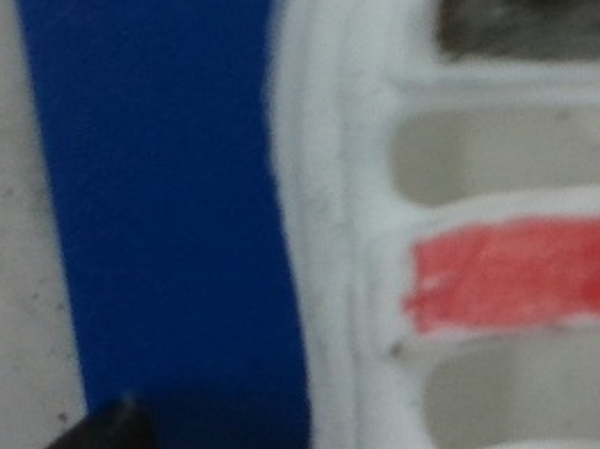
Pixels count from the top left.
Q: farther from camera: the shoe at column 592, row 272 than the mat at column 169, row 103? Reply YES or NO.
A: NO.
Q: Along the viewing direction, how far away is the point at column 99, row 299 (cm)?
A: 12.0 cm.
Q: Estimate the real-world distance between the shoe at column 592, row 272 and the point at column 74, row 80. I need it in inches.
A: 2.3 in.
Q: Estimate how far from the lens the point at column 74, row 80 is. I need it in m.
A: 0.112 m.
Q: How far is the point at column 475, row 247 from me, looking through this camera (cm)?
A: 9.3 cm.
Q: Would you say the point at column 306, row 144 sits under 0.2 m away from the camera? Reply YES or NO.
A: YES.
